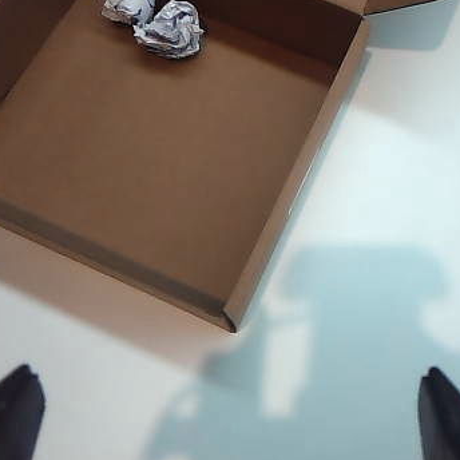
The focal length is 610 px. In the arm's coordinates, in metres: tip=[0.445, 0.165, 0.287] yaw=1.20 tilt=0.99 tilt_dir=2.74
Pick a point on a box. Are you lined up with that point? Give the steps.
Box: pixel (154, 169)
Where the gripper would land if it went straight down: (252, 427)
Offset right in the image: about -0.068 m
Offset up in the image: about 0.142 m
Image right, in the arm's axes = (cos(yaw), sin(yaw)) = (cos(1.20), sin(1.20)) = (0.362, 0.932)
Image up, in the arm's axes = (-sin(yaw), cos(yaw)) = (-0.932, 0.362)
Move = offset right * image right + offset up * image up = -0.068 * (0.362, 0.932) + 0.142 * (-0.932, 0.362) = (-0.157, -0.012) m
New position = tip + move = (0.445, 0.165) + (-0.157, -0.012) = (0.288, 0.153) m
Distance to move = sqrt((-0.157)^2 + (-0.012)^2) = 0.157 m
Lined up (within 0.02 m)? 0.157 >= 0.02, so no
